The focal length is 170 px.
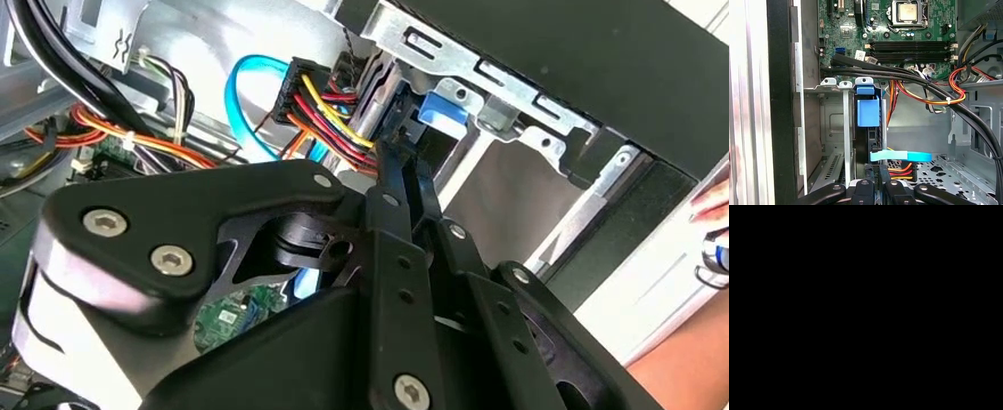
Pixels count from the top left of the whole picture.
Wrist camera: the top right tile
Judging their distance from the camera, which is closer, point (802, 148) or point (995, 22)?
point (802, 148)

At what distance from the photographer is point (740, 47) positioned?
0.313 m

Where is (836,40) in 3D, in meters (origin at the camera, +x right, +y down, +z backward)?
(-0.052, -0.114, -0.299)

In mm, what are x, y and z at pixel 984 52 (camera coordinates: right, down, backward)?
(221, -97, -313)

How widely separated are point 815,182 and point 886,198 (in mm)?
129

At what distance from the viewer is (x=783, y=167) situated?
0.482 ft

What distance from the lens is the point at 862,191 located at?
4.02 inches

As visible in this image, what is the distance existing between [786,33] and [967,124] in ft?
0.904

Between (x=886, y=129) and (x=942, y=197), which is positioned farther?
(x=886, y=129)

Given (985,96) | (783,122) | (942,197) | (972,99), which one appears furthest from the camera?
(972,99)

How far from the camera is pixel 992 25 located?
296 mm

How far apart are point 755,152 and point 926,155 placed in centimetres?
31.4

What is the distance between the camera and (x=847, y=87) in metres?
0.161

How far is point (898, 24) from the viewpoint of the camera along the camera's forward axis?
297mm

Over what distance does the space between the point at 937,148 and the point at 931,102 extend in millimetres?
143

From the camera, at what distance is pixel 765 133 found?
0.319 m

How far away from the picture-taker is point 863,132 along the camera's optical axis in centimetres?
16.9

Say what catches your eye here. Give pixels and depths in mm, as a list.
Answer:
- drive cage [832,128]: 318 mm
- disk [868,113]: 163 mm
